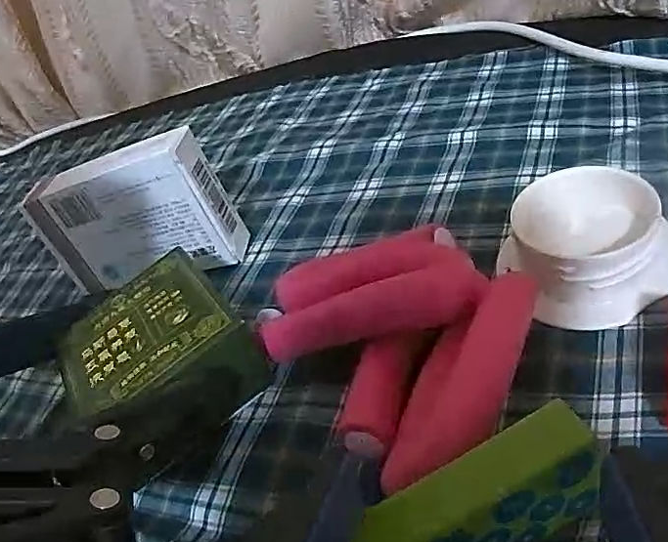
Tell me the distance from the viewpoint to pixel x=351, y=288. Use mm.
188 millimetres
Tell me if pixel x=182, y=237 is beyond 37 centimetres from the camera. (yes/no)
no
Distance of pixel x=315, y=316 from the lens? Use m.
0.186 metres
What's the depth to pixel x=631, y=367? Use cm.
15.4 centimetres
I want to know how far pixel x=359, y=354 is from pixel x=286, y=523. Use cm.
11.1 centimetres
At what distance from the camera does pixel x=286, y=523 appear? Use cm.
8.8 centimetres
